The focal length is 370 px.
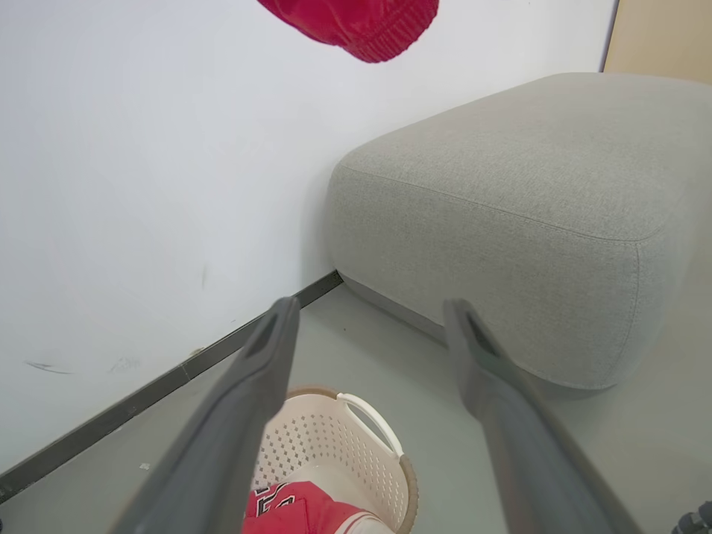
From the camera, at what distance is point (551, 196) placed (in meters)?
0.44

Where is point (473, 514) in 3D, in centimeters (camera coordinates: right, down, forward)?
(15.3, 32.4, 47.1)

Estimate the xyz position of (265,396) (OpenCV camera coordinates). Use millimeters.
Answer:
(-19, 28, 80)

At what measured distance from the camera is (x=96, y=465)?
1.950 ft

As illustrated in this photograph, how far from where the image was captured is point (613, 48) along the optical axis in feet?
5.25

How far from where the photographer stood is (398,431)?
0.58 m

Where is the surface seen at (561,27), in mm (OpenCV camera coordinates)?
(714, -836, 1182)

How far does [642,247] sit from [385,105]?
0.57 meters

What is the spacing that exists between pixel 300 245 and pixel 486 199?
421mm

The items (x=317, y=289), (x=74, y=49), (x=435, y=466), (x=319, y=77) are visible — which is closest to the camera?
(x=74, y=49)

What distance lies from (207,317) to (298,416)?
30.3 cm

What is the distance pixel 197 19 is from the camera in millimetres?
490

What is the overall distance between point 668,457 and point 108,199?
875mm

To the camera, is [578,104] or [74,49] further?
[578,104]

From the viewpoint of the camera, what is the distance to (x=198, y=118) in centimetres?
54.6

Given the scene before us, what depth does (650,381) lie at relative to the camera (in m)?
0.59

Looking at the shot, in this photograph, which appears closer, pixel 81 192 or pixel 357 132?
pixel 81 192

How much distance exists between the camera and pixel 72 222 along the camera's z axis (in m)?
0.49

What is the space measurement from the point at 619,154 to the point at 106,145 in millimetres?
705

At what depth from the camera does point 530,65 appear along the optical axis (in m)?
1.13

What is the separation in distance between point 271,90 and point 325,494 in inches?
23.69

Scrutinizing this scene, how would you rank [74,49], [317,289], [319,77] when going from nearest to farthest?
[74,49]
[319,77]
[317,289]

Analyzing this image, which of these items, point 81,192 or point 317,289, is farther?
point 317,289
